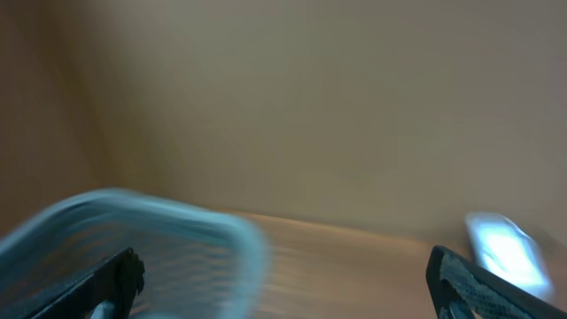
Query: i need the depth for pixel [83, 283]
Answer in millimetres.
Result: 70 millimetres
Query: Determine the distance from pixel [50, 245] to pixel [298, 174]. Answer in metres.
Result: 0.457 metres
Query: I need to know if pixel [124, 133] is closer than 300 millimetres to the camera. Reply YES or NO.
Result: NO
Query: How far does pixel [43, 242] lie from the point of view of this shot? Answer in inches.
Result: 13.7 inches
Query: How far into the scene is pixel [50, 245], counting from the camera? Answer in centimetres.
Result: 35.5 centimetres
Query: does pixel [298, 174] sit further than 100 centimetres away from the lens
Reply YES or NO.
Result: NO
